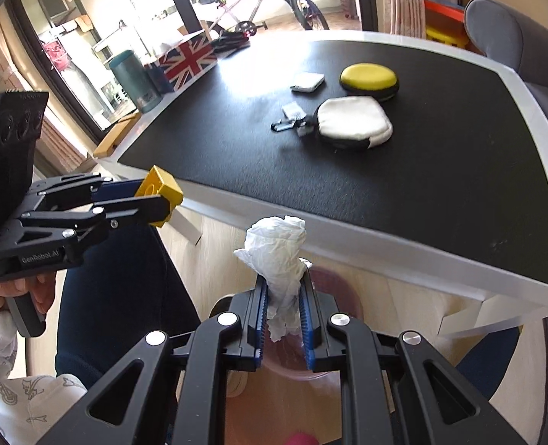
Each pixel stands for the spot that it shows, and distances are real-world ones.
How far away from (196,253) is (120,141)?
46.4cm

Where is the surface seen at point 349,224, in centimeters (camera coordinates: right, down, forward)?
(5.9, 0.2, 17.7)

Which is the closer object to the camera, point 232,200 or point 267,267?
point 267,267

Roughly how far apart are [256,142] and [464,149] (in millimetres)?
233

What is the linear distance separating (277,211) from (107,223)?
0.461 feet

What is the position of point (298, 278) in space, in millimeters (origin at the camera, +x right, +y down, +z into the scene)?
(11, 26, 106)

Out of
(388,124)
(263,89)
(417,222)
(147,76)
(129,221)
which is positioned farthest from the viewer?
(147,76)

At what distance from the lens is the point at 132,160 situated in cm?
33.0

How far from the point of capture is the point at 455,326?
362mm

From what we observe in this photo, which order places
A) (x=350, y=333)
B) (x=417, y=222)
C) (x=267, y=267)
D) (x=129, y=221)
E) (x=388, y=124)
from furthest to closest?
1. (x=388, y=124)
2. (x=417, y=222)
3. (x=129, y=221)
4. (x=267, y=267)
5. (x=350, y=333)

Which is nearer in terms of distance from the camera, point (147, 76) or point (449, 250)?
point (449, 250)

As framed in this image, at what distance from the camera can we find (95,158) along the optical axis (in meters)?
0.41

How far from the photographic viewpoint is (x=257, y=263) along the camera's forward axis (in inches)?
4.12

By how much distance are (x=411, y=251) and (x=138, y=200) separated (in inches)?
7.81

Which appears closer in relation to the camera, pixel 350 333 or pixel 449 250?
pixel 350 333

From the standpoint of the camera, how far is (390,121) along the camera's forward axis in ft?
0.72

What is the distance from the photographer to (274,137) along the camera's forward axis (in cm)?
25.2

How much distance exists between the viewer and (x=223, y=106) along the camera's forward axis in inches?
12.87

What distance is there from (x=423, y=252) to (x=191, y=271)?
71.5cm

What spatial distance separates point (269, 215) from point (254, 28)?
1641 millimetres

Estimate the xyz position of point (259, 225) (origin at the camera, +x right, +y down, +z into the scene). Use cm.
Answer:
(-0.7, 0.1, 10.7)

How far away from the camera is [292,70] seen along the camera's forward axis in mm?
339

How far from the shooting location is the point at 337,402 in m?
0.43
